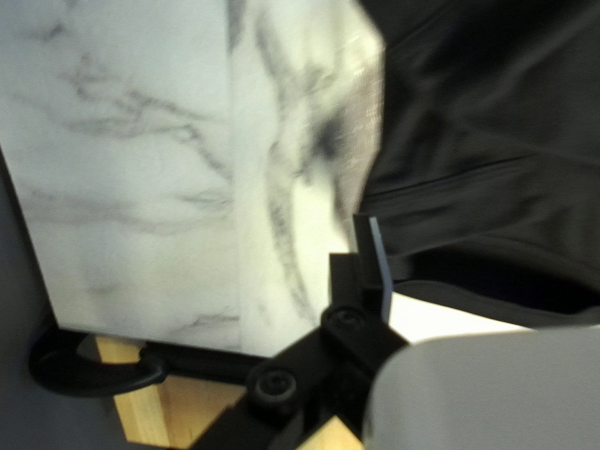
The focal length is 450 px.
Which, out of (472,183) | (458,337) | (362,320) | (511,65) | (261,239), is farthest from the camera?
(261,239)

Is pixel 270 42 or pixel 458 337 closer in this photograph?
pixel 458 337

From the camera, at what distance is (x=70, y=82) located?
0.27 metres

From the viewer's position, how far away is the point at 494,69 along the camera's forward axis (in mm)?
196

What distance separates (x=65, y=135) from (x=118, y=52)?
7.0 cm

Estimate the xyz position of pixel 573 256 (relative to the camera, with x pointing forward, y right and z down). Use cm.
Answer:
(25.6, 15.9, 1.8)

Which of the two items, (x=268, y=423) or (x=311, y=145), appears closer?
(x=268, y=423)

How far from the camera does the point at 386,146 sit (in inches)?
8.82

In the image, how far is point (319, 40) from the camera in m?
0.23

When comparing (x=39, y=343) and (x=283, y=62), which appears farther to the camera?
(x=39, y=343)

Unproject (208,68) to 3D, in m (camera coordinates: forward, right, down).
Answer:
(0.250, -0.050, -0.086)

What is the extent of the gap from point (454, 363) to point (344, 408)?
42 millimetres

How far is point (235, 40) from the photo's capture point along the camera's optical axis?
24.0 centimetres

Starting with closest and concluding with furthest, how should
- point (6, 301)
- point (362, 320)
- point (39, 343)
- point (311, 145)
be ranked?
point (362, 320) → point (311, 145) → point (6, 301) → point (39, 343)

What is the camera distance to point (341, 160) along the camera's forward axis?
26.6 centimetres

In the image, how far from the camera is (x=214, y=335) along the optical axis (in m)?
0.36

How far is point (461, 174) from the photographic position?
22.5 cm

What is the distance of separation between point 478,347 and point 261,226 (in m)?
0.23

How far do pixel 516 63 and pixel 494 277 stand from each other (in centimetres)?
12.9

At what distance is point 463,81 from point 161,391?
0.38m

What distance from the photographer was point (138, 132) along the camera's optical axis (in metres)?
0.28

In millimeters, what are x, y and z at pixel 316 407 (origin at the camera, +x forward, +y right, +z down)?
(97, 4, 40)

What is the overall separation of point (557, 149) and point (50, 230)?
0.33 m
